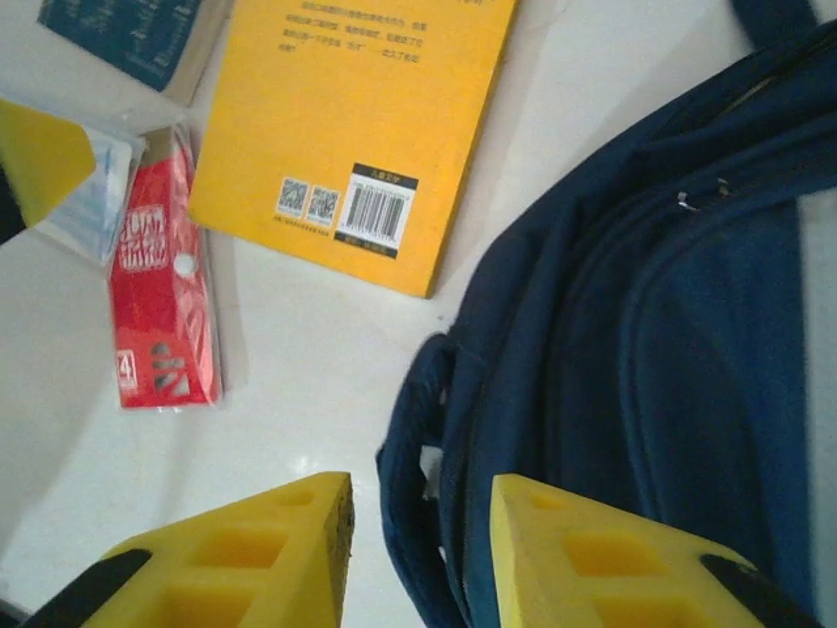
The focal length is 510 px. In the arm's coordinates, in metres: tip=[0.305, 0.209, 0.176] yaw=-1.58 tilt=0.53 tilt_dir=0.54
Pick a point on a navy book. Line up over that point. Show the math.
Navy book: at (124, 29)
Spot straight below the gripper: (492, 412)
Error right in the picture ≈ -0.220 m
Error up in the picture ≈ 0.192 m
Picture right, in the arm's axes = (cos(yaw), sin(yaw)) = (cos(-1.58), sin(-1.58)) = (-0.009, -1.000)
Picture up, in the arm's axes = (-sin(yaw), cos(yaw)) = (1.000, -0.009)
Move = error right * picture right + error up * picture up = -0.220 * (-0.009, -1.000) + 0.192 * (1.000, -0.009) = (0.194, 0.218) m
Goal = tip + move = (0.305, 0.209) + (0.194, 0.218) = (0.499, 0.427) m
Distance to move = sqrt(0.194^2 + 0.218^2) = 0.292 m
Lined up to begin with (within 0.02 m)? 0.292 >= 0.02, so no
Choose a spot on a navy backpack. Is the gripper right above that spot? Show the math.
Navy backpack: at (680, 301)
Spot straight below the gripper: (492, 412)
Error right in the picture ≈ 0.055 m
Error up in the picture ≈ 0.037 m
Picture right, in the arm's axes = (cos(yaw), sin(yaw)) = (cos(-1.58), sin(-1.58)) = (-0.009, -1.000)
Picture up, in the arm's axes = (-sin(yaw), cos(yaw)) = (1.000, -0.009)
Move = error right * picture right + error up * picture up = 0.055 * (-0.009, -1.000) + 0.037 * (1.000, -0.009) = (0.037, -0.055) m
Goal = tip + move = (0.305, 0.209) + (0.037, -0.055) = (0.342, 0.154) m
Distance to move = sqrt(0.037^2 + (-0.055)^2) = 0.066 m
Lined up (within 0.02 m)? 0.066 >= 0.02, so no
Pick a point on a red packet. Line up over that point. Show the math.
Red packet: at (164, 280)
Spot straight below the gripper: (492, 412)
Error right in the picture ≈ -0.202 m
Error up in the picture ≈ 0.049 m
Picture right, in the arm's axes = (cos(yaw), sin(yaw)) = (cos(-1.58), sin(-1.58)) = (-0.009, -1.000)
Picture up, in the arm's axes = (-sin(yaw), cos(yaw)) = (1.000, -0.009)
Move = error right * picture right + error up * picture up = -0.202 * (-0.009, -1.000) + 0.049 * (1.000, -0.009) = (0.051, 0.202) m
Goal = tip + move = (0.305, 0.209) + (0.051, 0.202) = (0.356, 0.411) m
Distance to move = sqrt(0.051^2 + 0.202^2) = 0.208 m
Lined up to begin with (within 0.02 m)? 0.208 >= 0.02, so no
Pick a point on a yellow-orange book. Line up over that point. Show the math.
Yellow-orange book: at (355, 110)
Spot straight below the gripper: (492, 412)
Error right in the picture ≈ -0.074 m
Error up in the picture ≈ 0.127 m
Picture right, in the arm's axes = (cos(yaw), sin(yaw)) = (cos(-1.58), sin(-1.58)) = (-0.009, -1.000)
Picture up, in the arm's axes = (-sin(yaw), cos(yaw)) = (1.000, -0.009)
Move = error right * picture right + error up * picture up = -0.074 * (-0.009, -1.000) + 0.127 * (1.000, -0.009) = (0.128, 0.073) m
Goal = tip + move = (0.305, 0.209) + (0.128, 0.073) = (0.433, 0.282) m
Distance to move = sqrt(0.128^2 + 0.073^2) = 0.147 m
Lined up to begin with (within 0.02 m)? 0.147 >= 0.02, so no
